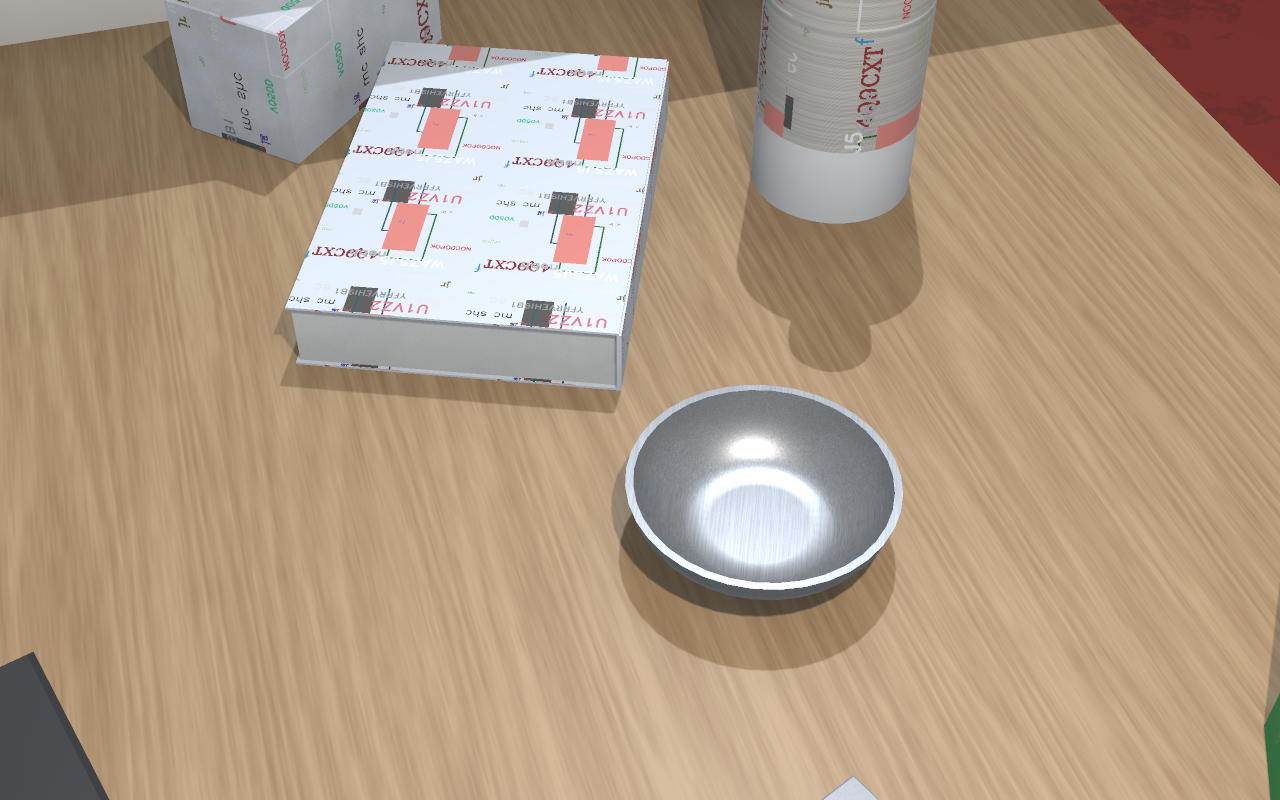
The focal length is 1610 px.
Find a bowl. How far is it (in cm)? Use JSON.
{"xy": [763, 491], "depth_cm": 62.7}
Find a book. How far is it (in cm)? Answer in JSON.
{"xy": [488, 218], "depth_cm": 70.2}
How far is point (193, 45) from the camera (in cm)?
76.3
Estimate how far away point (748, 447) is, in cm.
63.7
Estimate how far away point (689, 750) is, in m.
0.547
